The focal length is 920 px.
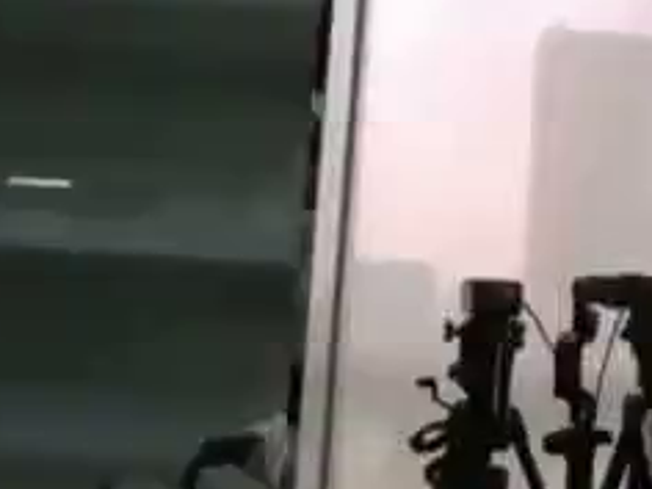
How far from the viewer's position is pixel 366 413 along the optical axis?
1.67 m

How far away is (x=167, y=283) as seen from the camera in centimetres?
155.2

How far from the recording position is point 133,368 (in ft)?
5.05

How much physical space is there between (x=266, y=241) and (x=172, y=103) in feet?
1.68

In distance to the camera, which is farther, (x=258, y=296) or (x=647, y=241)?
(x=647, y=241)

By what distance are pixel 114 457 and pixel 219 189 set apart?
466 millimetres

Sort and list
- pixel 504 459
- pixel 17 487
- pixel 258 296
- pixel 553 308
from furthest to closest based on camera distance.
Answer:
1. pixel 553 308
2. pixel 258 296
3. pixel 17 487
4. pixel 504 459

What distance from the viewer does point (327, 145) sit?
109.8 cm

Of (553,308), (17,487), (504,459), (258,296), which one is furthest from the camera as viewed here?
(553,308)

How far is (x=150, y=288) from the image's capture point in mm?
1553

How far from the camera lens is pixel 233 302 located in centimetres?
153.8

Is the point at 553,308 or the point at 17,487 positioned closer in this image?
the point at 17,487

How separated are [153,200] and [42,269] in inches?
8.19

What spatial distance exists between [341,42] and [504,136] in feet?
2.28

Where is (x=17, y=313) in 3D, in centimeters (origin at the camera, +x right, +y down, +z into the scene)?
(-49.3, 11.2, 156.6)

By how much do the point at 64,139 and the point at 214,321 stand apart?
0.40 meters

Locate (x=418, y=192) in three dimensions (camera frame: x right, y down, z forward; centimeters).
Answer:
(18.0, -10.0, 174.6)

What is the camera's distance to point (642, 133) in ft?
5.72

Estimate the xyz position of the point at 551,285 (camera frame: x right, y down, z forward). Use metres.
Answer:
(0.432, 0.079, 1.716)

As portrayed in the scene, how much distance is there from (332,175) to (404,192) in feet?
2.08

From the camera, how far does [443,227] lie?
173.6cm

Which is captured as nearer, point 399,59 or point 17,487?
point 17,487

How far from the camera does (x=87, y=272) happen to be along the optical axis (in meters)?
1.56
